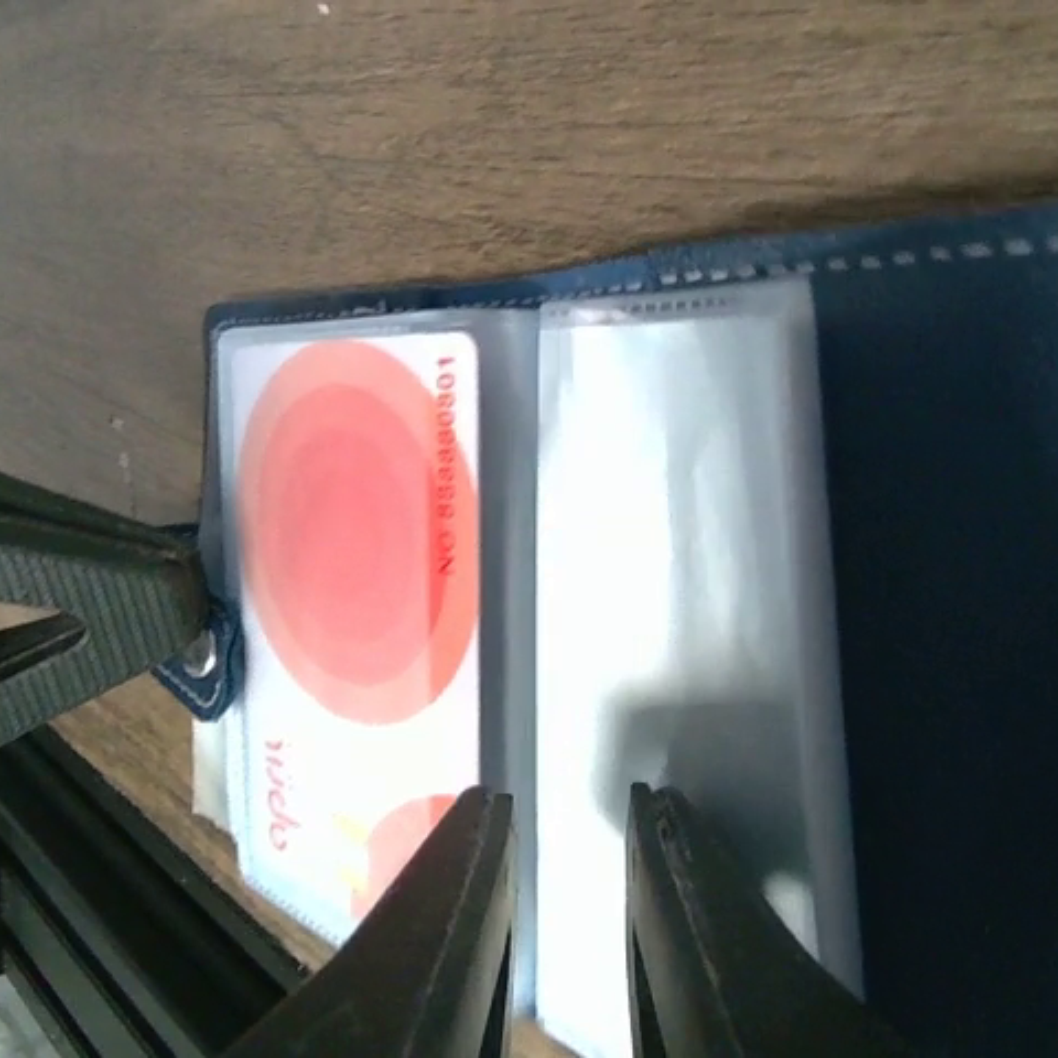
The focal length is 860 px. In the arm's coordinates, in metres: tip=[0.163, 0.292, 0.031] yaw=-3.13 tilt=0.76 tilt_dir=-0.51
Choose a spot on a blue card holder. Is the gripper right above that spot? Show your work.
Blue card holder: pixel (1043, 375)
Going straight down, the gripper lands at: (614, 816)
Offset right in the image ≈ 0.042 m
Offset up in the image ≈ 0.050 m
Image right, in the arm's axes = (cos(yaw), sin(yaw)) = (cos(-3.13), sin(-3.13)) = (-1.000, -0.012)
Image up, in the arm's axes = (-sin(yaw), cos(yaw)) = (0.012, -1.000)
Move = offset right × image right + offset up × image up = 0.042 × (-1.000, -0.012) + 0.050 × (0.012, -1.000) = (-0.041, -0.051) m
Goal = tip + move = (0.163, 0.292) + (-0.041, -0.051) = (0.122, 0.241) m
Distance to move = √((-0.041)² + (-0.051)²) = 0.065 m
Lined up (within 0.02 m)? 0.065 ≥ 0.02, so no
